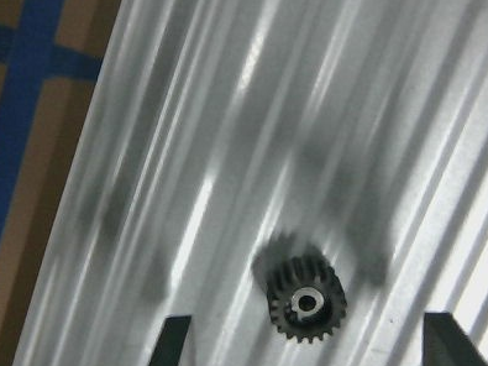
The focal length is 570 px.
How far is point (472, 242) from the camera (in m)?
0.167
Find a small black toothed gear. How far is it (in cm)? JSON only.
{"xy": [307, 302], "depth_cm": 16.0}
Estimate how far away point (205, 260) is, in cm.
16.5
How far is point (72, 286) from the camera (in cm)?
16.4
